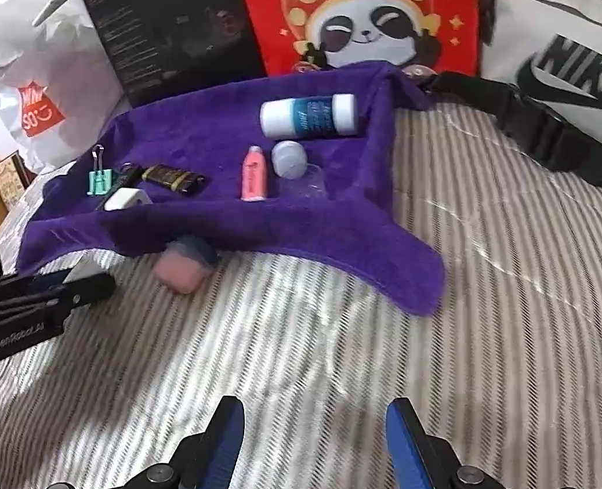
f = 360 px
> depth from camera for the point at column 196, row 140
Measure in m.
0.351 meters
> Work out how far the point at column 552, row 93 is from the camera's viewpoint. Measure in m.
0.238 meters
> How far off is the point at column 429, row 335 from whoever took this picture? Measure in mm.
160 millimeters
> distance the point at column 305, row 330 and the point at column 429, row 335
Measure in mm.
62 millimeters
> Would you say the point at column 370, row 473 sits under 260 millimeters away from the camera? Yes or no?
Yes
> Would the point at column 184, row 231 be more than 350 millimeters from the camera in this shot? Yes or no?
No
